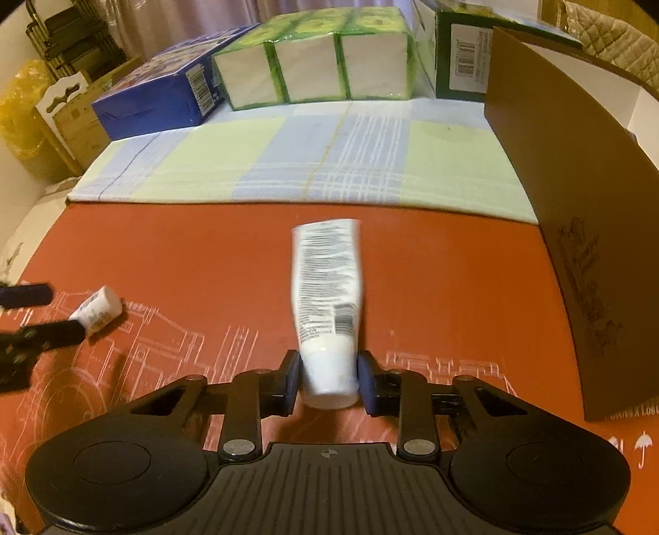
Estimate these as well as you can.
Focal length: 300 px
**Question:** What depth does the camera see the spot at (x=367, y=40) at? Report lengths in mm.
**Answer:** approx. 265 millimetres

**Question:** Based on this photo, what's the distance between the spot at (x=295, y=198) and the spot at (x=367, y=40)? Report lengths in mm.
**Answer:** approx. 218 millimetres

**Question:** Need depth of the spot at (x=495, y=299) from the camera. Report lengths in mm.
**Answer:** approx. 180 millimetres

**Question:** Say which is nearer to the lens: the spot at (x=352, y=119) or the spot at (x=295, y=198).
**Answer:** the spot at (x=295, y=198)

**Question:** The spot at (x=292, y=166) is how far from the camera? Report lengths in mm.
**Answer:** approx. 276 millimetres

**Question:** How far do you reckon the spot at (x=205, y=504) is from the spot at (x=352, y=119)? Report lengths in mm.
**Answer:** approx. 355 millimetres

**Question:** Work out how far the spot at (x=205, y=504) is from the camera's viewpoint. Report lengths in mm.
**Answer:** approx. 40 millimetres

